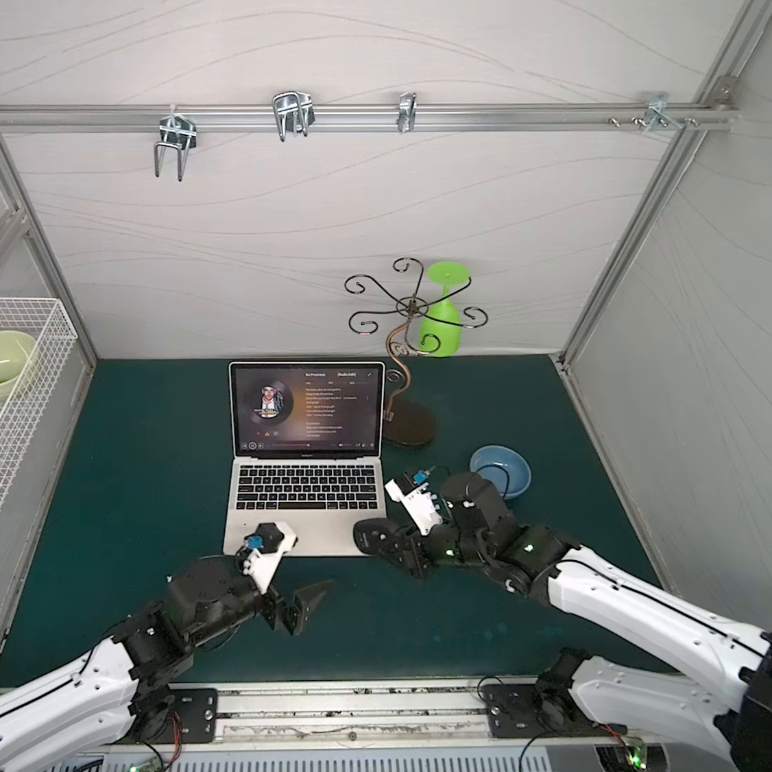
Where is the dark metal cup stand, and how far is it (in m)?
(408, 424), 1.106 m
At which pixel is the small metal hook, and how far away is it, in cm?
(406, 111), 80.6 cm
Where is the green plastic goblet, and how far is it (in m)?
(439, 329), 0.980 m
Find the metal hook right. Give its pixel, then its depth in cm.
(656, 112), 78.4 cm
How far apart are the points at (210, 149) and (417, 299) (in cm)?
45.1
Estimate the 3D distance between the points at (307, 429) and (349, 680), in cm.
45.4
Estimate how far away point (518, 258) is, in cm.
107.4
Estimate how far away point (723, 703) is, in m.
0.447
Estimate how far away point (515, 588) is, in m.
0.579
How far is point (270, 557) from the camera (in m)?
0.648
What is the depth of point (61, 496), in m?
1.002
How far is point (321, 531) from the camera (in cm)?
97.5
